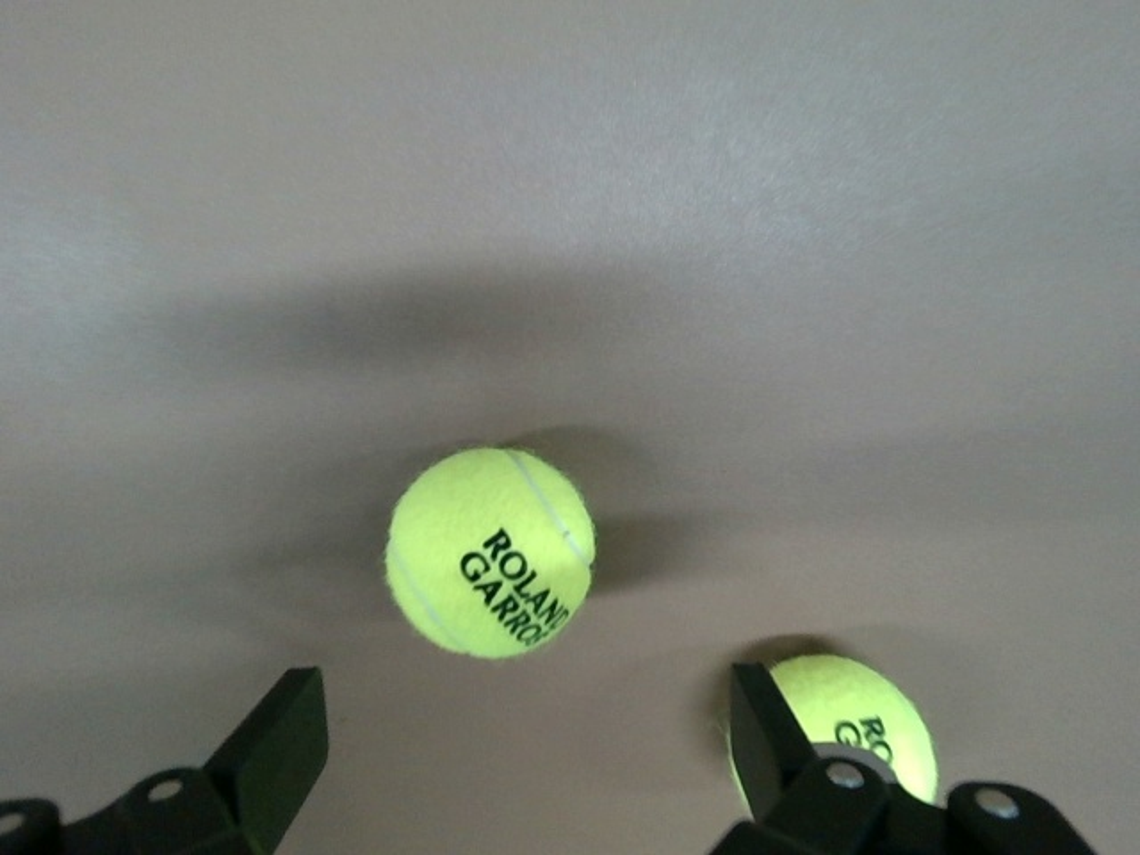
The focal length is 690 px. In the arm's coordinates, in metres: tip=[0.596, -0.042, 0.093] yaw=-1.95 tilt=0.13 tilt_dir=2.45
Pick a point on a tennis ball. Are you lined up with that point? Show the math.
Tennis ball: at (488, 556)
Going straight down, the gripper lands at: (543, 589)
Offset right in the image ≈ -0.017 m
Offset up in the image ≈ 0.012 m
Image right, in the arm's axes = (cos(yaw), sin(yaw)) = (cos(-1.95), sin(-1.95)) = (-0.370, -0.929)
Image up, in the arm's axes = (-sin(yaw), cos(yaw)) = (0.929, -0.370)
Move = offset right * image right + offset up * image up = -0.017 * (-0.370, -0.929) + 0.012 * (0.929, -0.370) = (0.017, 0.011) m
Target = tip + move = (0.596, -0.042) + (0.017, 0.011) = (0.613, -0.031) m
Length of the move = sqrt(0.017^2 + 0.011^2) = 0.02025 m
Lined up (within 0.02 m)? 0.02025 >= 0.02, so no
